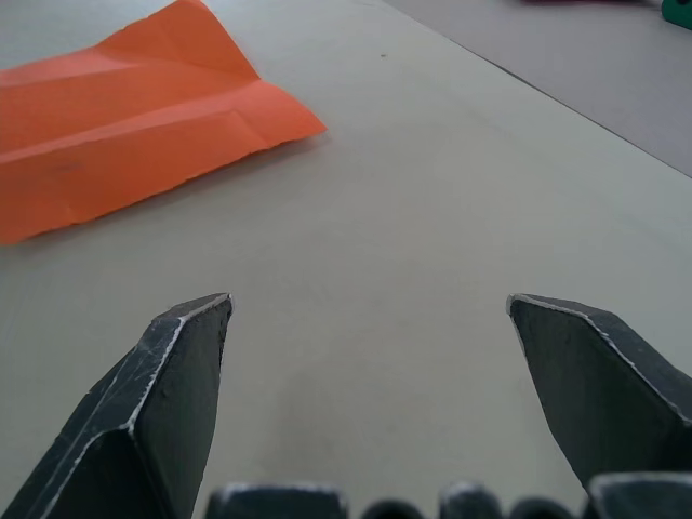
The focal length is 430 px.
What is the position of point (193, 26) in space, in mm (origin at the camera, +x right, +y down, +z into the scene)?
(-93, -139, 253)

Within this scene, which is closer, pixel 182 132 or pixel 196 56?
pixel 182 132

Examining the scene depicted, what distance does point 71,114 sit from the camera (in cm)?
20.8

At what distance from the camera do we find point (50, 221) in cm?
16.6

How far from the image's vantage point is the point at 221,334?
0.097 m

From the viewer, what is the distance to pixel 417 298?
0.154 m

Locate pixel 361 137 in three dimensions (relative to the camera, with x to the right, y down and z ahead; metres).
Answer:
(0.008, -0.062, 0.221)

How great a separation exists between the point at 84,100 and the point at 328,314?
0.575 feet

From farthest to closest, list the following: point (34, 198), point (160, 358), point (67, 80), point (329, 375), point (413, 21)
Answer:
1. point (413, 21)
2. point (67, 80)
3. point (34, 198)
4. point (329, 375)
5. point (160, 358)

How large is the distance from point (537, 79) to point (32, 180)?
0.960 ft

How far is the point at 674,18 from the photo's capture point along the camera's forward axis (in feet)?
1.183

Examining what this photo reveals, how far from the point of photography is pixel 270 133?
20.3 centimetres

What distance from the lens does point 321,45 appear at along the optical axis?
0.291 metres

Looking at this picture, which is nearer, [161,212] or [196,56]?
[161,212]

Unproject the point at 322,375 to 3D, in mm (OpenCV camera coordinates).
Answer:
(-7, 36, 130)

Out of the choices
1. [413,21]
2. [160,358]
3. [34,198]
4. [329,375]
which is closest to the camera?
[160,358]

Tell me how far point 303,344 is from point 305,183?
0.277 feet

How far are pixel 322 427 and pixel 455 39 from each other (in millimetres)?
302

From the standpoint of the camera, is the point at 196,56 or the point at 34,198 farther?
the point at 196,56

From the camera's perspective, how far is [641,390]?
0.061 m

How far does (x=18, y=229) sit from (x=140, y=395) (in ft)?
0.473

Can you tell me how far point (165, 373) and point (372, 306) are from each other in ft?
0.308

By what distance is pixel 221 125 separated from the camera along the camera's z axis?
0.203 meters
